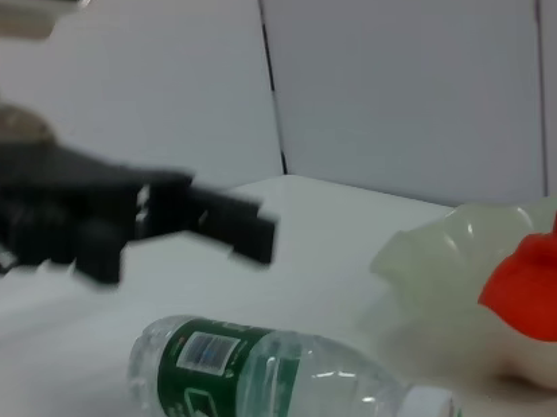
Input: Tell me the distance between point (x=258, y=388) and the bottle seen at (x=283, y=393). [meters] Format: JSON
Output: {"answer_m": 0.013}
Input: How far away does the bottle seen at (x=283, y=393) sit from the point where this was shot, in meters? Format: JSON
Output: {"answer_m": 0.378}
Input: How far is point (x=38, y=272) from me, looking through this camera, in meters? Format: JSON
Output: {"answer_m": 0.795}
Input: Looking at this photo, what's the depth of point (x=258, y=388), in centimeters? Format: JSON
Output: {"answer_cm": 38.3}
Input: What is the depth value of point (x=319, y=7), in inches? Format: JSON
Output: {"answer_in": 35.9}
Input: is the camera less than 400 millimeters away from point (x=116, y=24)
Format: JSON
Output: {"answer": false}
